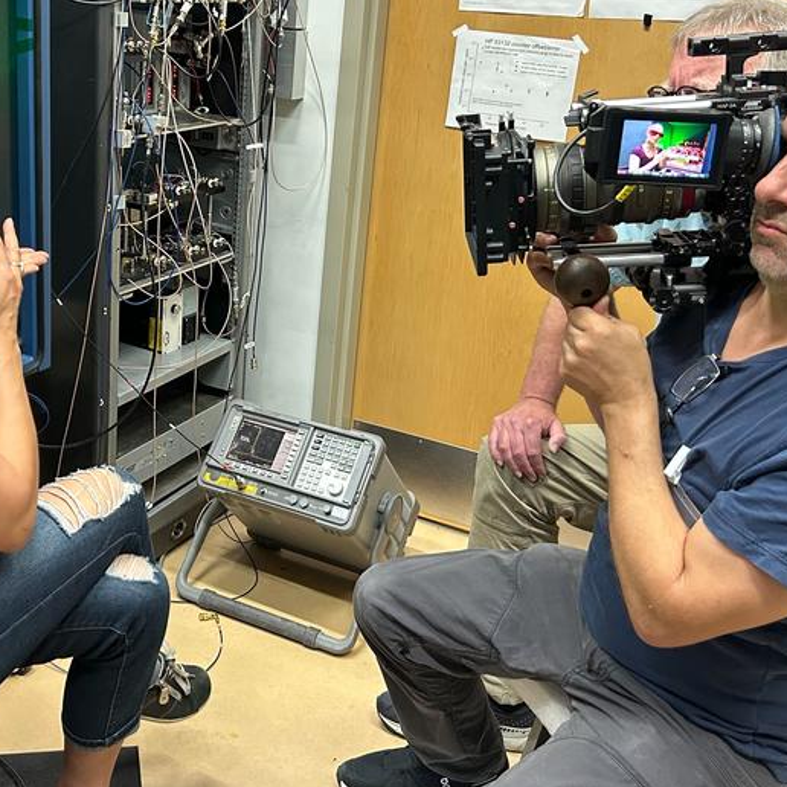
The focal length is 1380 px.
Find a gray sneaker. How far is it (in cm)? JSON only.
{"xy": [502, 714], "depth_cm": 242.6}
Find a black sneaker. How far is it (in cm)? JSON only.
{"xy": [391, 778], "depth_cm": 223.4}
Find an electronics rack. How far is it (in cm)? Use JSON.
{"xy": [151, 160], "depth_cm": 265.5}
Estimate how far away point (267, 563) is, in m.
2.903
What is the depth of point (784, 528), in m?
1.566
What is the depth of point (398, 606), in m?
1.993
